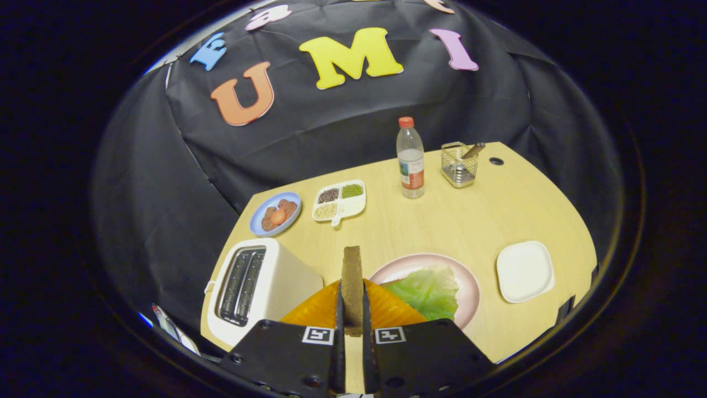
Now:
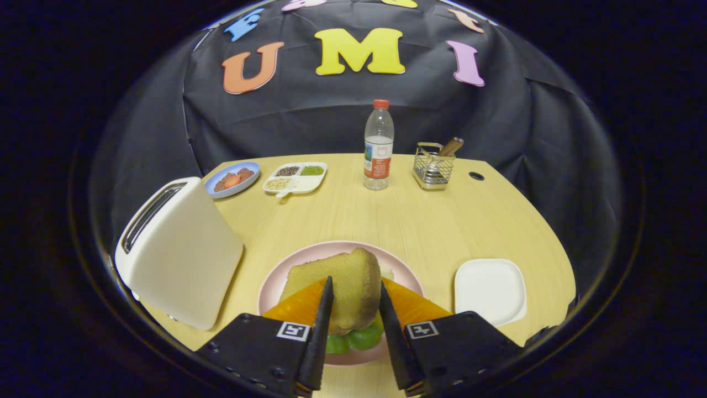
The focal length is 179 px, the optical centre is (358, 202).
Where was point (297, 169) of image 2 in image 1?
[337, 191]
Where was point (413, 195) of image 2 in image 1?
[448, 195]
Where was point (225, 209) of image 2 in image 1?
[286, 245]
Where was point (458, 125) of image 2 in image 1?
[465, 111]
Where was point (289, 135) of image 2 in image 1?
[311, 155]
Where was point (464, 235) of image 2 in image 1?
[498, 227]
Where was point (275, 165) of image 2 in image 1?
[312, 190]
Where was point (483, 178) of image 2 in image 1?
[502, 162]
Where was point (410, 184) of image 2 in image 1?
[443, 184]
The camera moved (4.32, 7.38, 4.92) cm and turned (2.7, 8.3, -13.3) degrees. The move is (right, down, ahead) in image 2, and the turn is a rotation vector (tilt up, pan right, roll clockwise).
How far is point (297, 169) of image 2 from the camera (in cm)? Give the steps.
Same point in image 1: (337, 191)
Lens distortion: too large to triangulate
Depth ≈ 50.9 cm
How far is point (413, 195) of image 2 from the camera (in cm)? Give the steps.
Same point in image 1: (448, 195)
Lens distortion: too large to triangulate
Depth ≈ 41.9 cm
